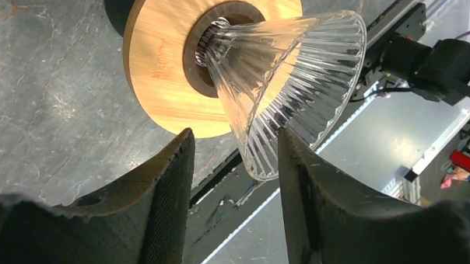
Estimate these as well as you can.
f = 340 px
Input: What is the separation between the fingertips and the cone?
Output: Straight-line range from the fingertips to the cone: 8.5 centimetres.
